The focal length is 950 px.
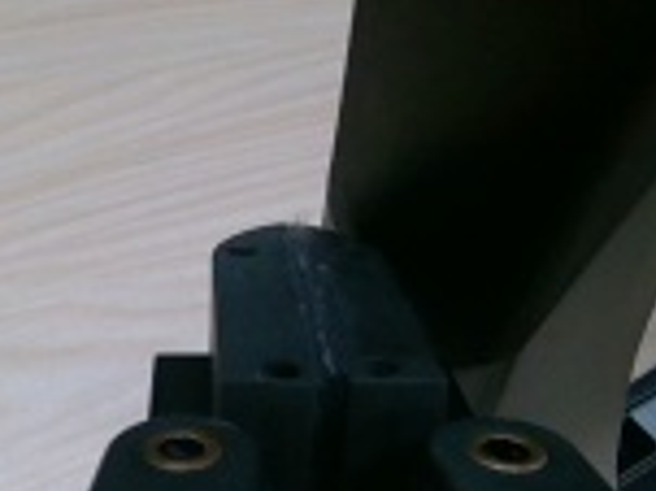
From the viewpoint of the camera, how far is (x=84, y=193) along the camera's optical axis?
324 mm

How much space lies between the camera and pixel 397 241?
0.119 metres

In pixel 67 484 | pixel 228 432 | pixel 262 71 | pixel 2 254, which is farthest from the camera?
pixel 262 71

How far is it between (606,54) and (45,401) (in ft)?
0.702

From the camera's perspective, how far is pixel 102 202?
324 millimetres

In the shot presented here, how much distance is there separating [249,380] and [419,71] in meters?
0.037

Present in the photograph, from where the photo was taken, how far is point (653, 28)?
0.081m

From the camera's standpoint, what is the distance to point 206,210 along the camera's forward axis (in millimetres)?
334

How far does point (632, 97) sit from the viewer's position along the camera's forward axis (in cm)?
8.5

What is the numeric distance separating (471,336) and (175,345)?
18.7 cm

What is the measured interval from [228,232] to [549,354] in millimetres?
227

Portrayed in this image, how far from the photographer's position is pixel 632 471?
0.255 meters

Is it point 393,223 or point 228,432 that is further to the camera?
point 393,223

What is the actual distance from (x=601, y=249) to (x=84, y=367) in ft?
0.674

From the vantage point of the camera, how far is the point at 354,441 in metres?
0.085

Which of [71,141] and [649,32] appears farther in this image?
[71,141]

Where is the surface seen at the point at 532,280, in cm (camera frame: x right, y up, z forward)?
(2.1, -0.4, 10.1)

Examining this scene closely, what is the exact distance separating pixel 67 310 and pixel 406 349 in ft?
0.705

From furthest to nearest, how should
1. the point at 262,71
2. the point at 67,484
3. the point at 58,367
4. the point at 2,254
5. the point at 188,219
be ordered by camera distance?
the point at 262,71
the point at 188,219
the point at 2,254
the point at 58,367
the point at 67,484

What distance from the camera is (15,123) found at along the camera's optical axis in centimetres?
34.2

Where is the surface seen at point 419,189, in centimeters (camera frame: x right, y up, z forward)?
(1.0, 0.6, 10.9)

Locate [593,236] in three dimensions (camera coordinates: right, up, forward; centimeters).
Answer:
(2.6, 0.1, 9.6)

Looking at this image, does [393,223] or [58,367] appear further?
[58,367]
